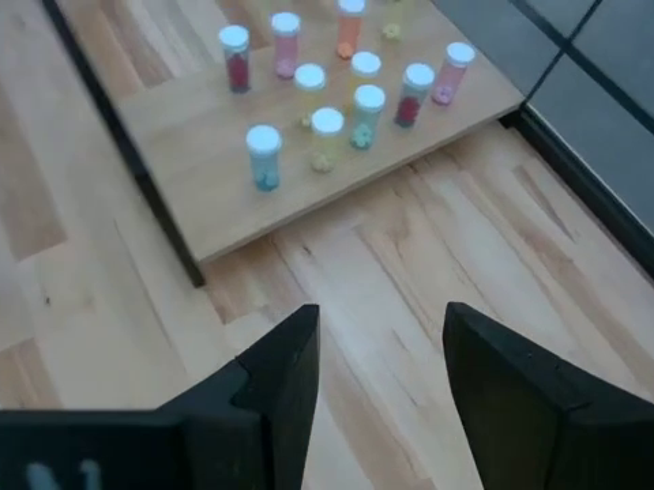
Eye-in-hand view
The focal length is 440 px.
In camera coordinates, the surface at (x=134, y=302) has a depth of 40 cm.
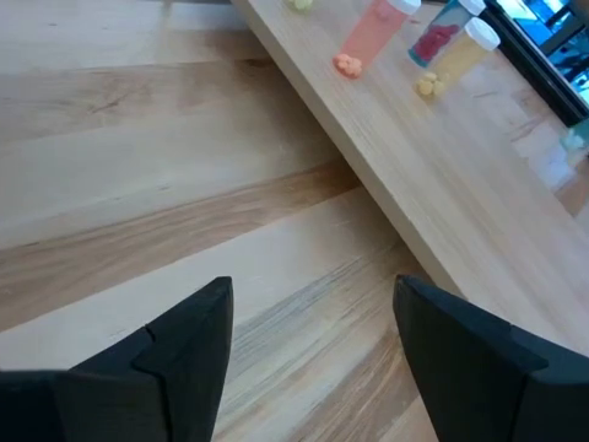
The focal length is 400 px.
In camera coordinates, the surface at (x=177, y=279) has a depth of 20 cm.
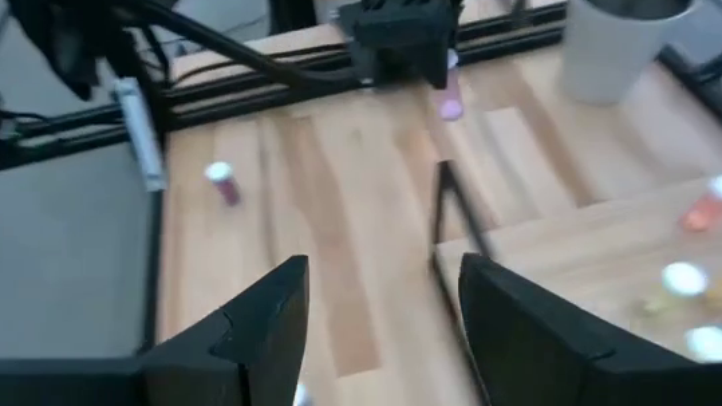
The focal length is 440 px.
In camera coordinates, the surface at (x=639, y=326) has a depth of 40 cm.
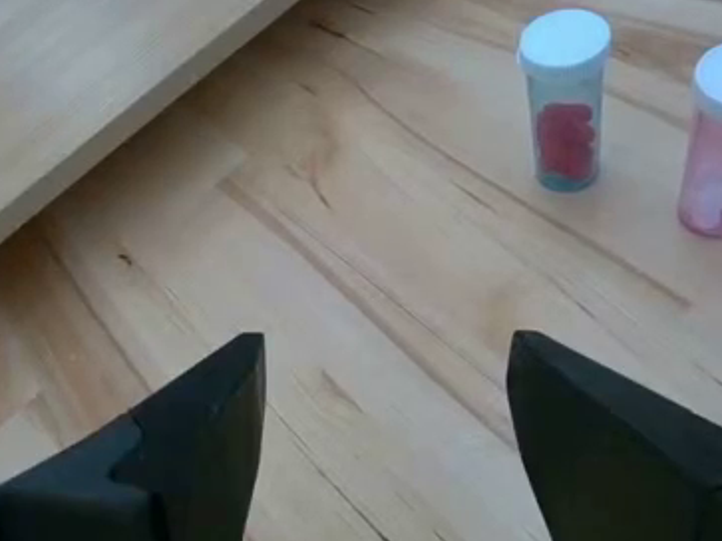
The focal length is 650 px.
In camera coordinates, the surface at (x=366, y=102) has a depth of 30 cm.
